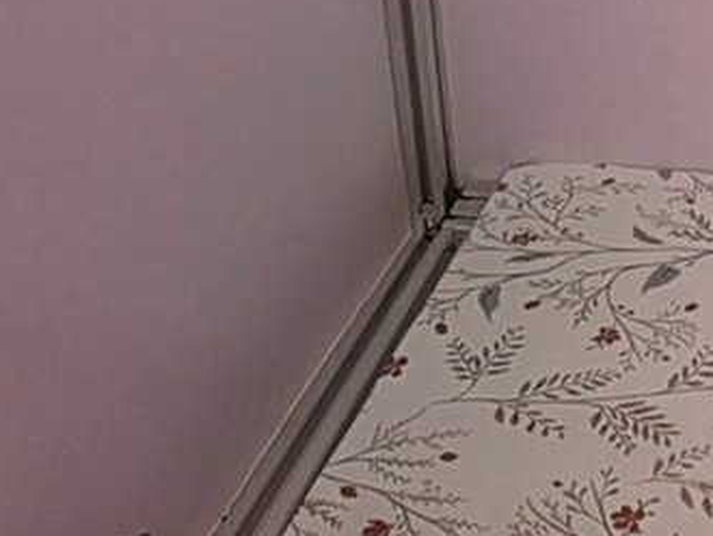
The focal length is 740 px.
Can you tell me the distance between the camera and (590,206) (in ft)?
1.504

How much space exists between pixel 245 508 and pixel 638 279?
23.8 cm

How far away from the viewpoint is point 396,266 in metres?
0.512

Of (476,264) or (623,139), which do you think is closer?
(476,264)

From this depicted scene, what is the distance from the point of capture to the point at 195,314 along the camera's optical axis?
322 mm

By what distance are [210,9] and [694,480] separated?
285 mm

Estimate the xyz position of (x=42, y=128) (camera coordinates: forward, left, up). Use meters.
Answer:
(0.232, 0.107, 0.045)

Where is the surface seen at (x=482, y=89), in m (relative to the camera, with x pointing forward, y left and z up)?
(0.514, -0.090, 0.128)

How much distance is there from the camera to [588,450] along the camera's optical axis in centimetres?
29.0

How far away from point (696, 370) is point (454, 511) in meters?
0.134

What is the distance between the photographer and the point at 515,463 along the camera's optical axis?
0.293m

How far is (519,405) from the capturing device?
0.322 m

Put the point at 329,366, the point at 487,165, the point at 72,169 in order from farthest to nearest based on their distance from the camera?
1. the point at 487,165
2. the point at 329,366
3. the point at 72,169

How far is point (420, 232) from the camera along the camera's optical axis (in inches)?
21.40

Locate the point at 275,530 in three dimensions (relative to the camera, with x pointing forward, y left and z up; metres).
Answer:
(0.294, 0.036, -0.109)

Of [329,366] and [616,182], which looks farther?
[616,182]

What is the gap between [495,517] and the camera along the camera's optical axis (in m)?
0.272

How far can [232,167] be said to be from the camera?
34.0cm

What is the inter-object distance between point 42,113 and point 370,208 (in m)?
0.279

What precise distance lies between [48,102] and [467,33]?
33.6cm

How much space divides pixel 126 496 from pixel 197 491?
0.159 ft

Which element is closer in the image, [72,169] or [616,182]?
[72,169]

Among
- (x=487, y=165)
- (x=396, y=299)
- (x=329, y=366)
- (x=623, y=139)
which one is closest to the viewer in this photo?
(x=329, y=366)
